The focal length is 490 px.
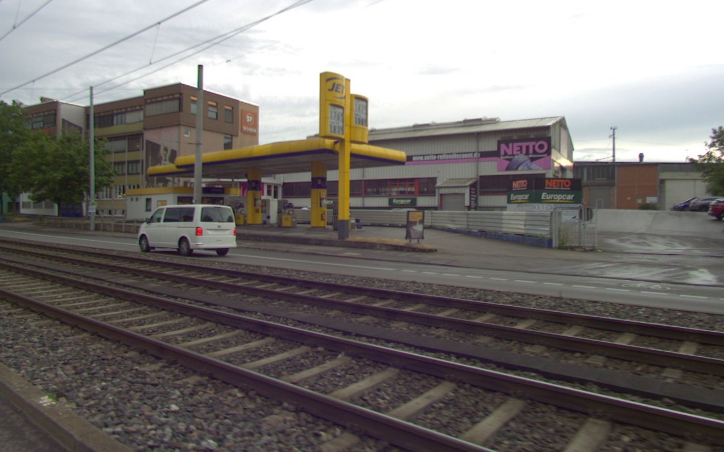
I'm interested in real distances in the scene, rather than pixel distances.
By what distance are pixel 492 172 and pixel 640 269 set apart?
34486 mm

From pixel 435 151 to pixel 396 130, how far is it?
11.4 meters

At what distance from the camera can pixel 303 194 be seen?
60707 mm

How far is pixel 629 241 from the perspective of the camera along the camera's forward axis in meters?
28.5

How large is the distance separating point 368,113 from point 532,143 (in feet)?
88.4

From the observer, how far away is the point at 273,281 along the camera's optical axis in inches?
445

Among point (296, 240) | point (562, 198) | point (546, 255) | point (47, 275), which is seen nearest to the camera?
point (47, 275)

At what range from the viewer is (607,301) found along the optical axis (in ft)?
30.4

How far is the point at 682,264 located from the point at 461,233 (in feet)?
47.4

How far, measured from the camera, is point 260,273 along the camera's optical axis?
13035mm

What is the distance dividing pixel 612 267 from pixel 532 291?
6.91 m

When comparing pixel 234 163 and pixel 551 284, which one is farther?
pixel 234 163

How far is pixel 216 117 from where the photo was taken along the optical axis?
206ft

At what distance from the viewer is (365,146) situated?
83.9 feet

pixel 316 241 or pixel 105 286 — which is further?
pixel 316 241

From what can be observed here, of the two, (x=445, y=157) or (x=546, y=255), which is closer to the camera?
(x=546, y=255)

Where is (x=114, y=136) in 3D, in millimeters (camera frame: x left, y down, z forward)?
(34900, -12213, 67189)

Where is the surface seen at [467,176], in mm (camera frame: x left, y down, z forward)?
(-10714, -4963, 50286)

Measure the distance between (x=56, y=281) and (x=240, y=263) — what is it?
6.18 meters

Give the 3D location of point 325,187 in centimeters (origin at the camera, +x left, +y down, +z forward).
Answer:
(248, -262, 3363)

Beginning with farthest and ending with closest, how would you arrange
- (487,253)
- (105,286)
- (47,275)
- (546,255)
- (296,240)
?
1. (296,240)
2. (487,253)
3. (546,255)
4. (47,275)
5. (105,286)

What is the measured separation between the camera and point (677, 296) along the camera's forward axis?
1043cm

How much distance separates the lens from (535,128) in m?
46.2
